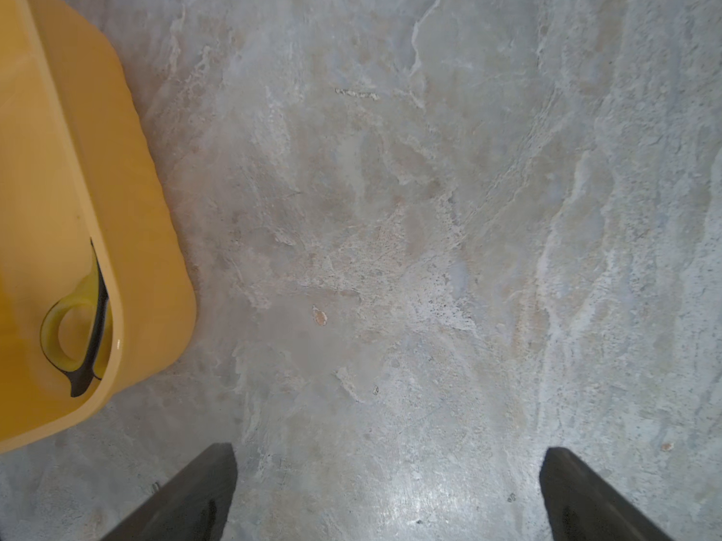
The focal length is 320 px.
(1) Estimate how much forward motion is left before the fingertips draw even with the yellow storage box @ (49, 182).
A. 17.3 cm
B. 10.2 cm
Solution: A
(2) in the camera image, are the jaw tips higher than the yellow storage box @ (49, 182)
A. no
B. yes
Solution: A
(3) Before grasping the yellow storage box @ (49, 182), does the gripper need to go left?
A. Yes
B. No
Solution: A
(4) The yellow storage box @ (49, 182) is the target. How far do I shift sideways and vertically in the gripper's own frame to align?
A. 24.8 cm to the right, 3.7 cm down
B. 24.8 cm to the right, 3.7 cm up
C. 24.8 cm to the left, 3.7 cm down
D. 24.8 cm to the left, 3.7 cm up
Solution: D
